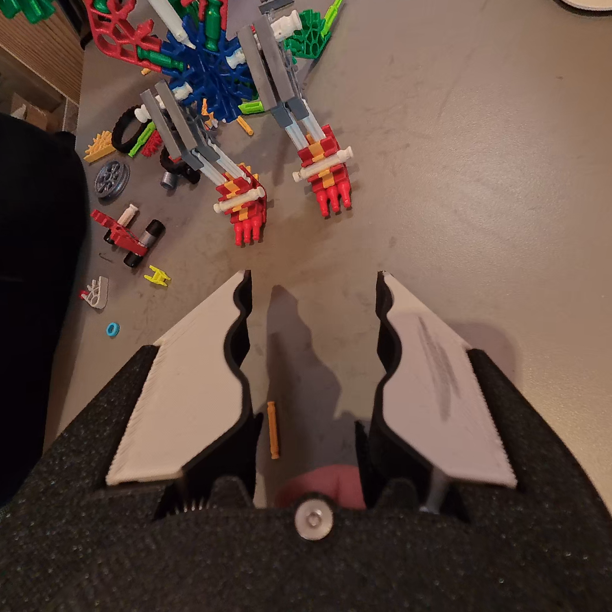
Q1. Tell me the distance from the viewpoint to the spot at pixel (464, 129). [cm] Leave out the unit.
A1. 15.7

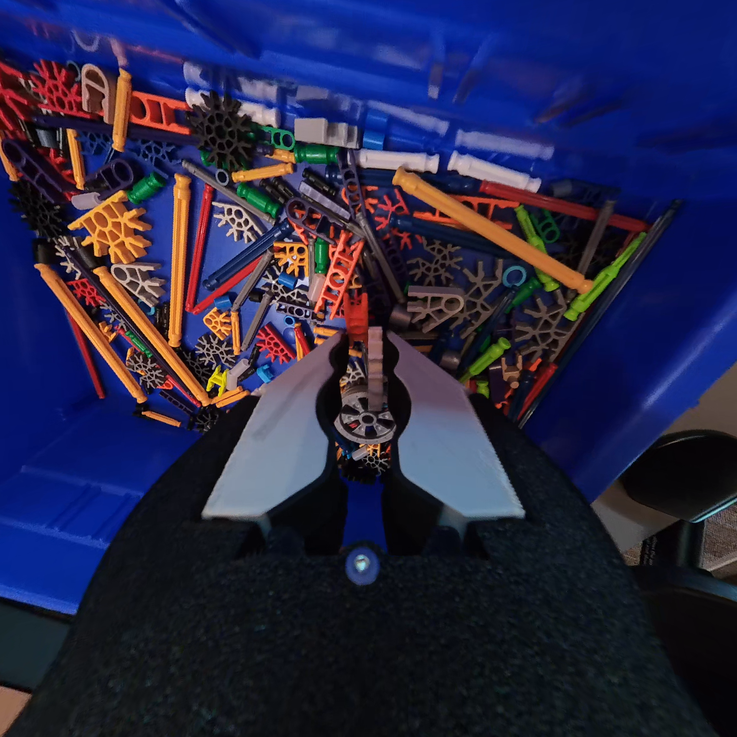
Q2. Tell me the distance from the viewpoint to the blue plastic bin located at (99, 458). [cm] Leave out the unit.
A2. 18.4

